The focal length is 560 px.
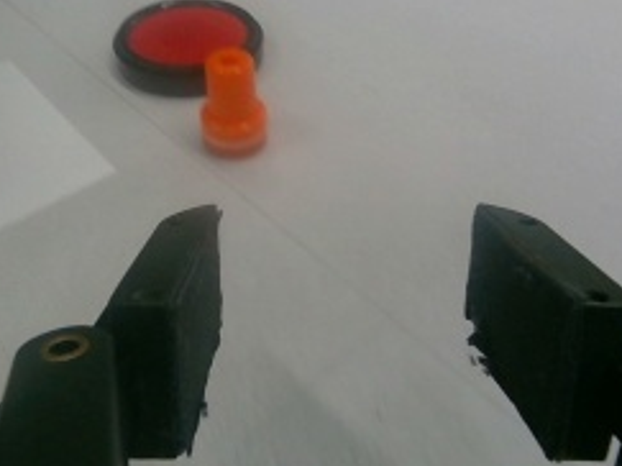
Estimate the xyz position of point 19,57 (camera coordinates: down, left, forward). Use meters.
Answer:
(-0.085, 0.141, 0.262)

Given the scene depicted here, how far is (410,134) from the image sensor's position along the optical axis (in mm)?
234

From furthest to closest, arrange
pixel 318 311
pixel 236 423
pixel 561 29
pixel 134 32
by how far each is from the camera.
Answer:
pixel 561 29 > pixel 134 32 > pixel 318 311 > pixel 236 423

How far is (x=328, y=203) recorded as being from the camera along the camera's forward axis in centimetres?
20.6

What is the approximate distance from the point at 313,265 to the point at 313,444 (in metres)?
0.060

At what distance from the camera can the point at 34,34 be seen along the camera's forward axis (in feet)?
0.905

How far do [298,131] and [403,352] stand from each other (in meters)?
0.106

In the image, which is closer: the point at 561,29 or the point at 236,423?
the point at 236,423

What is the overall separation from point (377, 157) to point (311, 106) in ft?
0.138

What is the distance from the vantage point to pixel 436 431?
5.99 inches

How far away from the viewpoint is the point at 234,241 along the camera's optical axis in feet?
0.631

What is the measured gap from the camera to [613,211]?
20.9 cm

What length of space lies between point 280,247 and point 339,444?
0.069 metres

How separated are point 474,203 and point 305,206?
0.063 metres

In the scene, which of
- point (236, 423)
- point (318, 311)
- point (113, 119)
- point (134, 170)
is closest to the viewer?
point (236, 423)

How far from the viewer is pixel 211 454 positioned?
0.145 meters

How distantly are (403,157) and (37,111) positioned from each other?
157mm

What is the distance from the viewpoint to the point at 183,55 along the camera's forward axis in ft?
0.806

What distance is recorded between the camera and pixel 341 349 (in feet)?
0.547

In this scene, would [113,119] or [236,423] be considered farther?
[113,119]

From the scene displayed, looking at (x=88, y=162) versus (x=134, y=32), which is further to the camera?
(x=134, y=32)

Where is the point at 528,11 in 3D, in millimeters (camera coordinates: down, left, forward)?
(-124, -121, 309)

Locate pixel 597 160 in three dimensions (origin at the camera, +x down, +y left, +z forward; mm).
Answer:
(-30, -117, 228)
